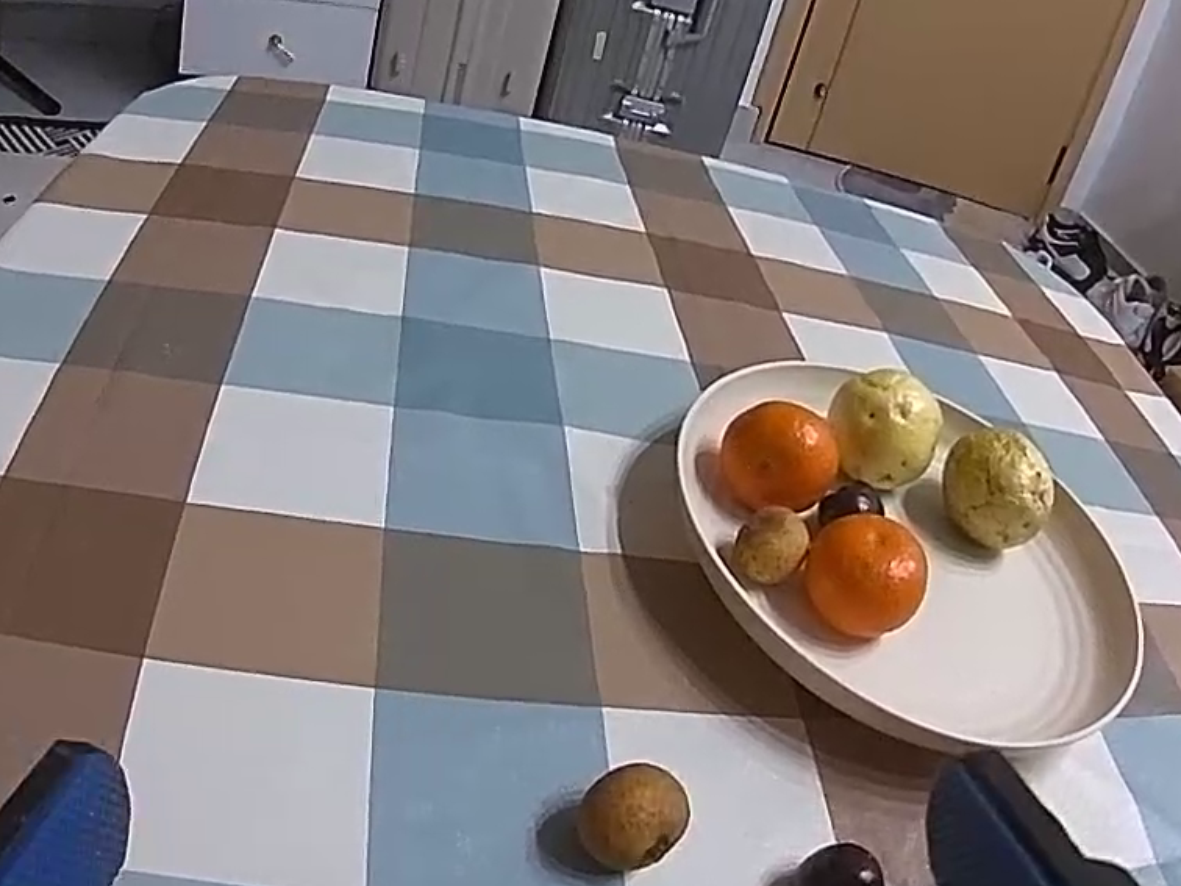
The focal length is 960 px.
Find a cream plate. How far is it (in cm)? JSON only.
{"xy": [1022, 647], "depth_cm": 32.7}
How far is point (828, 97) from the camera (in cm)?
216.7
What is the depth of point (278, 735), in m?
0.243
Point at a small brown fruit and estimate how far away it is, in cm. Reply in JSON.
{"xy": [631, 816], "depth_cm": 22.0}
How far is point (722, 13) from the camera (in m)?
1.510
